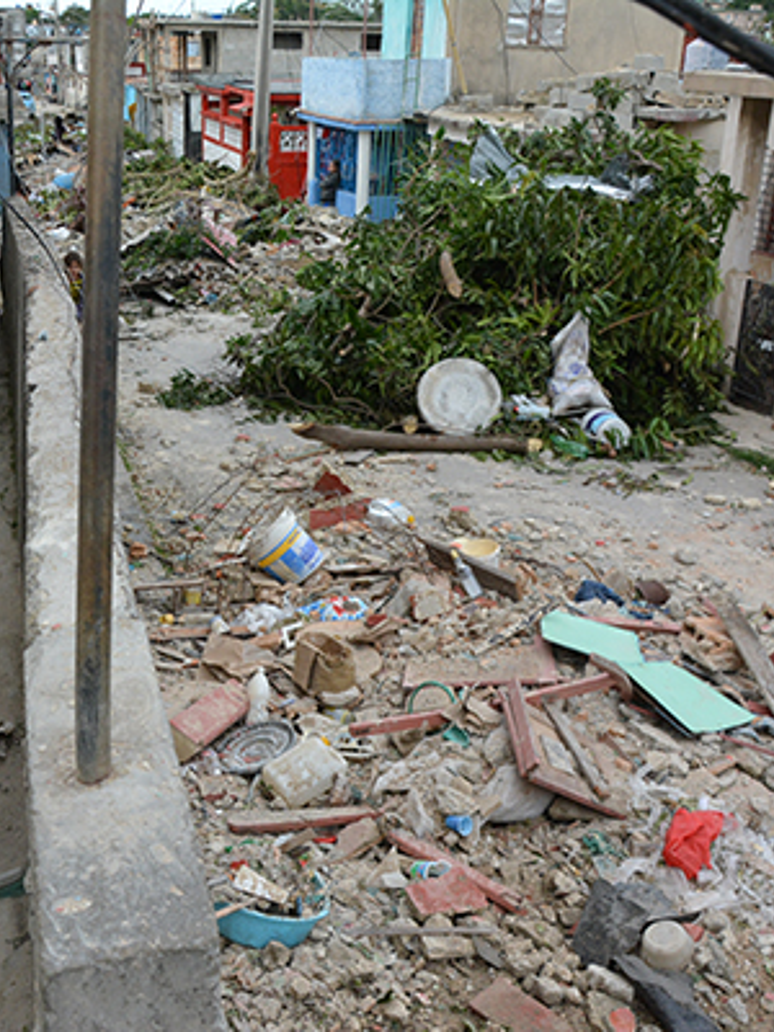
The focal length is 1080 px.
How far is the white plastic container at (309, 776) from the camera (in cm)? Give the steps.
Opposite edges: (272, 796), (338, 751)
Real size ≈ 29.6 cm
Apparent size = √((338 − 272)² + (796 − 751)²) = 80 px
Depth = focal length × real size / apparent size = 1080 × 29.6 / 80 = 399.6 cm
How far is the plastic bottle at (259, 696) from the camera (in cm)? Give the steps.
Opposite edges: (259, 669), (258, 723)
Real size ≈ 23.3 cm
Apparent size = √((259 − 258)² + (723 − 669)²) = 54 px
Depth = focal length × real size / apparent size = 1080 × 23.3 / 54 = 466.0 cm
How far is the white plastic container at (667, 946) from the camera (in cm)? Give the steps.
Opposite edges: (640, 947), (694, 946)
Real size ≈ 16.6 cm
Apparent size = √((694 − 640)² + (947 − 946)²) = 54 px
Depth = focal length × real size / apparent size = 1080 × 16.6 / 54 = 332.0 cm
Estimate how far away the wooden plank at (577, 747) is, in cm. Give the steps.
Opposite edges: (550, 702), (606, 798)
Real size ≈ 43.1 cm
Apparent size = √((606 − 550)² + (798 − 702)²) = 111 px
Depth = focal length × real size / apparent size = 1080 × 43.1 / 111 = 419.4 cm
